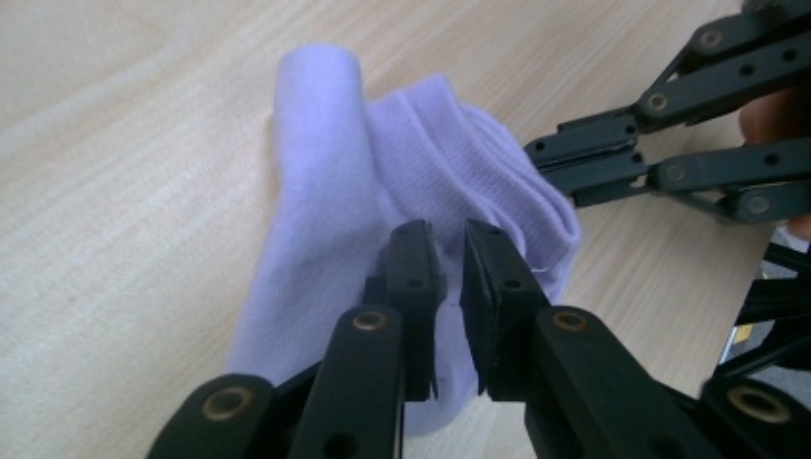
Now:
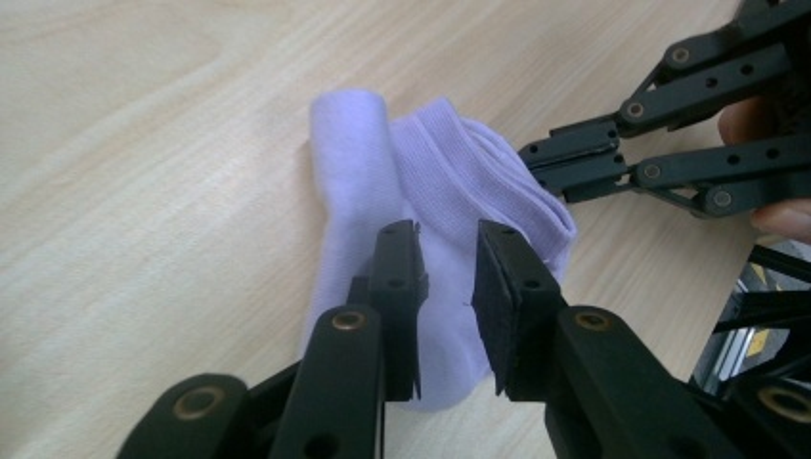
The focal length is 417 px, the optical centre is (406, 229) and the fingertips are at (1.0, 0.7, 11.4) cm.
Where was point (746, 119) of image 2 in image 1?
[774, 116]
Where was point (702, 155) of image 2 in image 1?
[735, 155]
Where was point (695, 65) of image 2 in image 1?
[726, 51]
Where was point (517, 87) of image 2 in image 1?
[516, 80]
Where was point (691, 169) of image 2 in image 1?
[722, 170]
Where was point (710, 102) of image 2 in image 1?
[744, 93]
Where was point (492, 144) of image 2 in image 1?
[494, 133]
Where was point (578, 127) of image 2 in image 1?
[590, 121]
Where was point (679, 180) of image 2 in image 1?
[708, 183]
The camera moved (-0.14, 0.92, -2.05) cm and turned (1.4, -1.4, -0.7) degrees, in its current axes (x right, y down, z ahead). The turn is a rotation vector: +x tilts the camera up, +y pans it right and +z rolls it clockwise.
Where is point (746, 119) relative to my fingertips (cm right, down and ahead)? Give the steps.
Same point in image 1: (774, 116)
Lens distortion: small
Without the rotation = (774, 116) rotated by (-1.4, 1.4, 0.7) degrees = (791, 129)
Parallax in x = 791 - 746 = 45 px
Pixels from centre = 791 - 406 = 385 px
Depth = (focal length · move right - pixels from centre · move ahead) / parallax = (417 · (-0.14) - 385 · (-2.05)) / 45 = (-58.38 - (-789.25)) / 45 = 730.87 / 45 = 16.2 cm
Right of the camera ≈ 13.4 cm
Down from the camera ≈ -4.3 cm
Offset = (right, down, depth) - fingertips = (13.4, -4.3, 16.2) - (1.0, 0.7, 11.4) = (12.4, -5.0, 4.8) cm
Between the fingers? no
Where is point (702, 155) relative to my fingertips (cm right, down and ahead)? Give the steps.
Same point in image 1: (735, 155)
Lens distortion: small
Without the rotation = (735, 155) rotated by (-1.4, 1.4, 0.7) degrees = (751, 168)
Parallax in x = 751 - 702 = 49 px
Pixels from centre = 751 - 406 = 345 px
Depth = (focal length · move right - pixels from centre · move ahead) / parallax = (417 · (-0.14) - 345 · (-2.05)) / 49 = (-58.38 - (-707.25)) / 49 = 648.87 / 49 = 13.2 cm
Right of the camera = (x - centre x) · depth / focal length = (702 - 406) · 13.2 / 417 = 9.4 cm
Down from the camera = (y - centre y) · depth / focal length = (155 - 229) · 13.2 / 417 = -2.3 cm
Offset = (right, down, depth) - fingertips = (9.4, -2.3, 13.2) - (1.0, 0.7, 11.4) = (8.4, -3.0, 1.8) cm
Between the fingers? no
